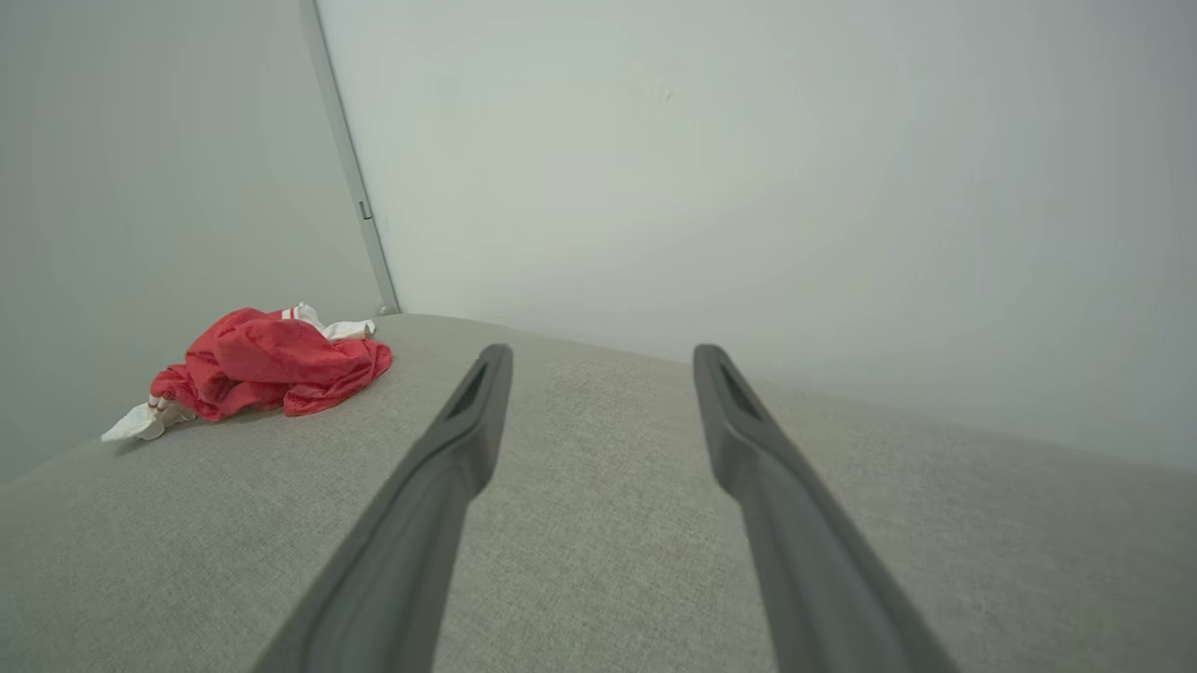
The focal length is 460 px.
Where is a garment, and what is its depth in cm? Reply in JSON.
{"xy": [262, 365], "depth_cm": 37.0}
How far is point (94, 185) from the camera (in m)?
0.602
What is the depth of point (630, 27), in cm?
53.7
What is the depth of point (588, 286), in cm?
72.1
